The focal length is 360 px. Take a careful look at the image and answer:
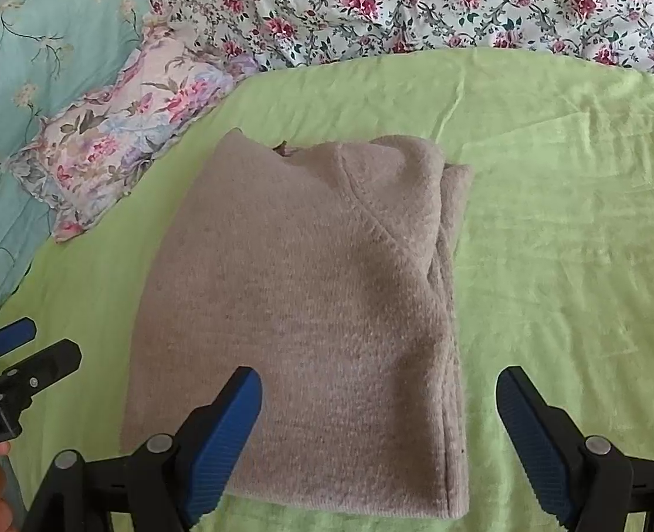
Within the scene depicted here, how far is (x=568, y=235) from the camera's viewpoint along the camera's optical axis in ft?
0.70

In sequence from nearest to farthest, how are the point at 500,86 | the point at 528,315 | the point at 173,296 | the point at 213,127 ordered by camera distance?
the point at 528,315
the point at 173,296
the point at 500,86
the point at 213,127

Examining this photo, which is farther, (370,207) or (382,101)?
(382,101)

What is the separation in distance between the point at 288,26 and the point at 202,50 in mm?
209

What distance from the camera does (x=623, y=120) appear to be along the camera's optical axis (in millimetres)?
243

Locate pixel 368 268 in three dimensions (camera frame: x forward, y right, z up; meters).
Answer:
(0.185, 0.021, -0.001)

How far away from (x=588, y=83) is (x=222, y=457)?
45.4 cm

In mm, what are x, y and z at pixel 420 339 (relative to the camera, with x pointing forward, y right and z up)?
(156, 42, -33)

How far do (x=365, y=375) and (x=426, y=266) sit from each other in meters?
0.06

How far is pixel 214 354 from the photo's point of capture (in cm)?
19.5

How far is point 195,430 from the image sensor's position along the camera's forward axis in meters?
0.08

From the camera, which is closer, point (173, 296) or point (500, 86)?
point (173, 296)

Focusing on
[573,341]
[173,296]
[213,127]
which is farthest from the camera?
[213,127]

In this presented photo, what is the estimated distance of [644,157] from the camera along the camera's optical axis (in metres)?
0.22

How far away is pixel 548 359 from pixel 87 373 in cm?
40.0

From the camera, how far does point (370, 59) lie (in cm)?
43.9

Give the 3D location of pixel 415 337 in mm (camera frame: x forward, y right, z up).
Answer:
(157, 40, -33)

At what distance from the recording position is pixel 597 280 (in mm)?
184

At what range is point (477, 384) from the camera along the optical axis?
178 mm

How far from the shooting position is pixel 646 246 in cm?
18.2

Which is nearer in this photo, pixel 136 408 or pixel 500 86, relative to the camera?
pixel 136 408

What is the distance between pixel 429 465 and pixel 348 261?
0.365ft
